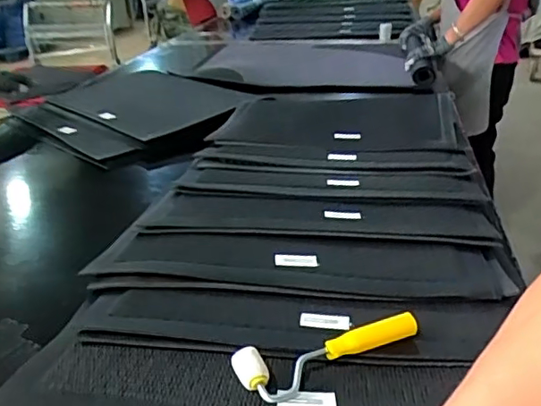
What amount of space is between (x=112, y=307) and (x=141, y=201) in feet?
1.440

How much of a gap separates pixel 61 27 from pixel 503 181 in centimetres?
202.0

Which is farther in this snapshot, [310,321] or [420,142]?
[420,142]

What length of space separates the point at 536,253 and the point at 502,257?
5.030 feet

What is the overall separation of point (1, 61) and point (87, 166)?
1755 millimetres

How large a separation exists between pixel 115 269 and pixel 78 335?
0.112 m

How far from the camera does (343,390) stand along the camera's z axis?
48.9 cm

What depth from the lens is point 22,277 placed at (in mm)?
769

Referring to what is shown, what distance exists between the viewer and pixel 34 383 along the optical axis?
0.482 metres

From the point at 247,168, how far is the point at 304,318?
412mm

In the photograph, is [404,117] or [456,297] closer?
[456,297]

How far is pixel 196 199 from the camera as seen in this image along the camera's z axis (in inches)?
32.42

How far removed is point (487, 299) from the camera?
591mm

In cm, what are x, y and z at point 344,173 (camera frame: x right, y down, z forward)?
(12.2, -4.8, 91.3)

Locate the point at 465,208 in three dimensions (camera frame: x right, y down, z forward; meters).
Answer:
(0.277, 0.008, 0.790)

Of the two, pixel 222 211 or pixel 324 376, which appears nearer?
pixel 324 376

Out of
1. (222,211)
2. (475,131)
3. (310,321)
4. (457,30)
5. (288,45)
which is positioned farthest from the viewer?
(288,45)

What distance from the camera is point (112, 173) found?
1077mm

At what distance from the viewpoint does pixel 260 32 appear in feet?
6.902

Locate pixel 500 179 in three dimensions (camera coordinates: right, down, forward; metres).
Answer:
(1.049, -0.108, 2.539)

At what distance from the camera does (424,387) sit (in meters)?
0.491

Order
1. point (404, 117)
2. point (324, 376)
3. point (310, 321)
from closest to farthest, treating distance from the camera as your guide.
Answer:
point (324, 376)
point (310, 321)
point (404, 117)

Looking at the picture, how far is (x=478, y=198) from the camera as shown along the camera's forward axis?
824 millimetres
